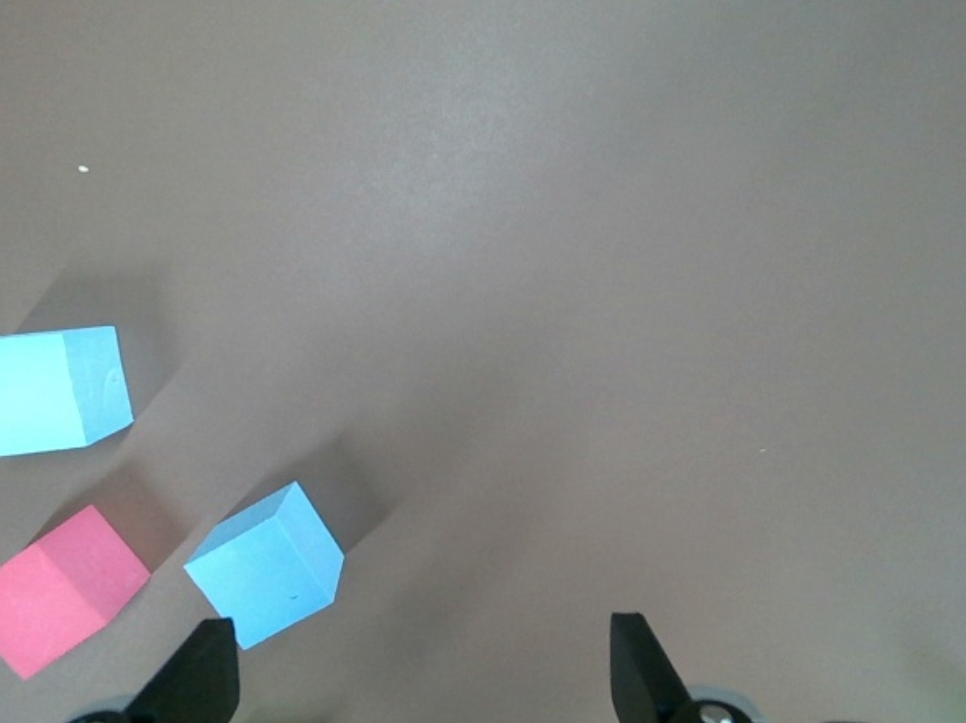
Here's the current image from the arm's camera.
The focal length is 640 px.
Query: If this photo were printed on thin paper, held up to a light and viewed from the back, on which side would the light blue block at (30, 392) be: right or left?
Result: right
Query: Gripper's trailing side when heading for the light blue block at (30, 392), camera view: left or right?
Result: right
